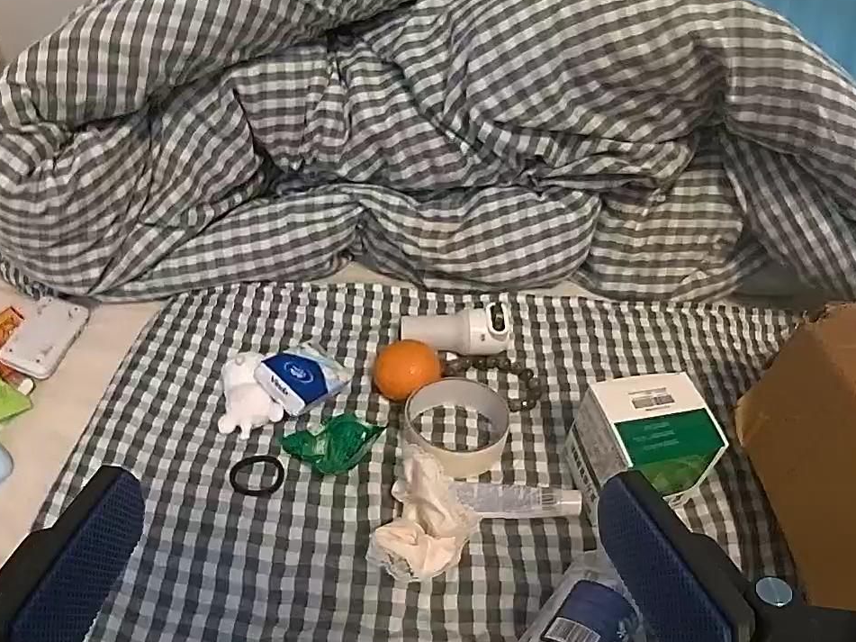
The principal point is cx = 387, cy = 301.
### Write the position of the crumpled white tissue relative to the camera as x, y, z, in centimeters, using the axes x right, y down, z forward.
[3.3, 13.3, 33.7]

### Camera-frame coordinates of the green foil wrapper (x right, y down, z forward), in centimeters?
[-2.8, 9.5, 40.7]

